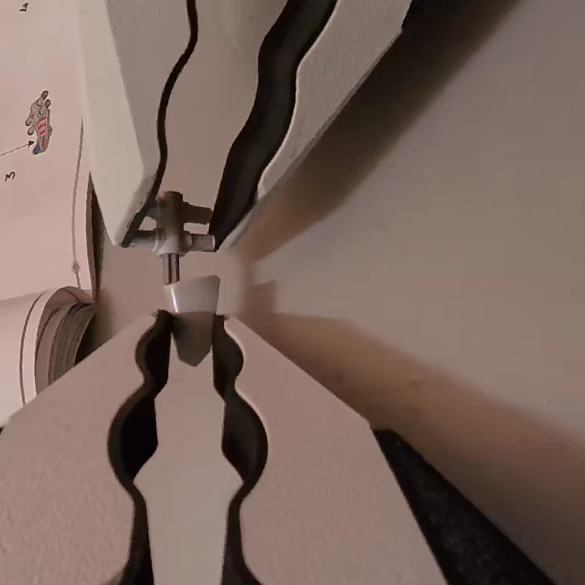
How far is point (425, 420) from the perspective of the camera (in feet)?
0.474

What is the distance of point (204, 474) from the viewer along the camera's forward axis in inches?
6.39

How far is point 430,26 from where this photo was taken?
170 mm

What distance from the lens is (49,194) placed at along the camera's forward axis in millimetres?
207

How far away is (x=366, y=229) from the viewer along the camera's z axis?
0.534 ft

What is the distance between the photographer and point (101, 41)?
111 millimetres

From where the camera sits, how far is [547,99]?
154 millimetres

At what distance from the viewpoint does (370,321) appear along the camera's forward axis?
0.156 meters

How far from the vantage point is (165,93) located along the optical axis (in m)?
0.121
